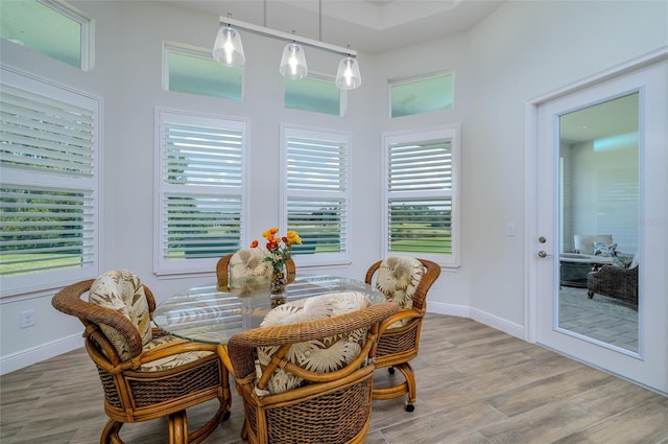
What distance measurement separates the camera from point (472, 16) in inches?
134

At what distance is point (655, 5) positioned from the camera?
6.79 ft

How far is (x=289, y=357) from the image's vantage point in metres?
1.02

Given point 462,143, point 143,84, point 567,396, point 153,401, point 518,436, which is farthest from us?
point 462,143

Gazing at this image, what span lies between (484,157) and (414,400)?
9.30 ft

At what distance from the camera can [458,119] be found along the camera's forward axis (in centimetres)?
373

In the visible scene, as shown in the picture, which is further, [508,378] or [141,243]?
[141,243]

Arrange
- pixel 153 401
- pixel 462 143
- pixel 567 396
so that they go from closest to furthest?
pixel 153 401 < pixel 567 396 < pixel 462 143

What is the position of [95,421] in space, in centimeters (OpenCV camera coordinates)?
(-151, 126, 183)

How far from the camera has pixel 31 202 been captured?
2.53 m

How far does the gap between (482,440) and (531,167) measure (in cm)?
253

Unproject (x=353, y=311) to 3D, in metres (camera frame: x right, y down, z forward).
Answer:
(0.07, 0.34, 1.09)

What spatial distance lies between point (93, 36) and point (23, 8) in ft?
1.55

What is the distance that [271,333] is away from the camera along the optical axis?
3.07ft

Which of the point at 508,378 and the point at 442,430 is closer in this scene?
the point at 442,430

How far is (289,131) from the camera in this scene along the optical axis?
3750 mm

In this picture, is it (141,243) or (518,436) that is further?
(141,243)

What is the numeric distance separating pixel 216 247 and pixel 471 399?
2.89 metres

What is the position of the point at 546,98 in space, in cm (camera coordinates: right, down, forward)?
(207, -120, 283)

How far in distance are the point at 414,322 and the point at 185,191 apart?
280cm

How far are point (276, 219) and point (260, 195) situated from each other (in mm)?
357

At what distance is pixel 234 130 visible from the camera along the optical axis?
137 inches

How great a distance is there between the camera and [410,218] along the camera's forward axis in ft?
13.2
